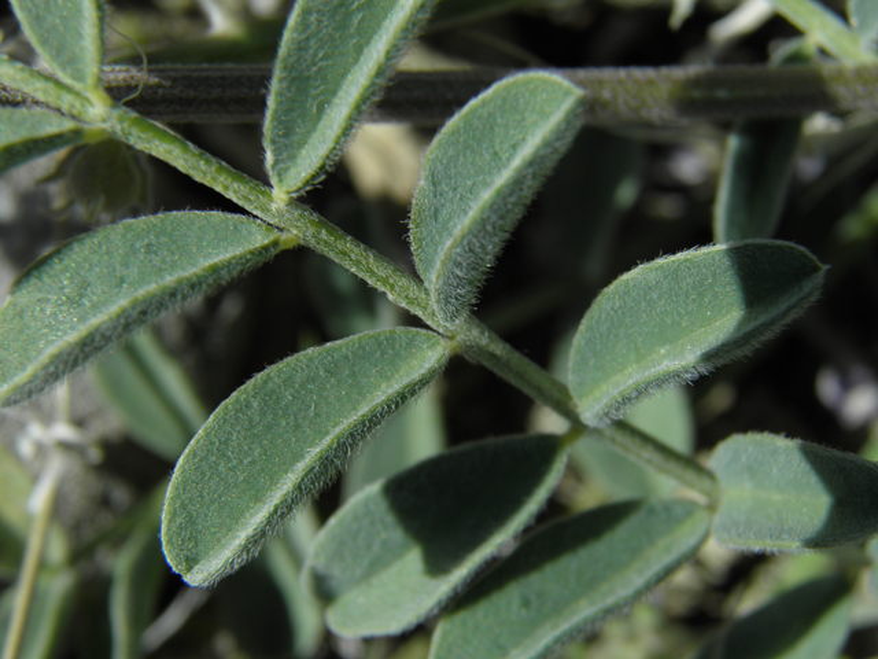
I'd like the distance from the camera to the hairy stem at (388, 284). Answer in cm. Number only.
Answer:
4.4
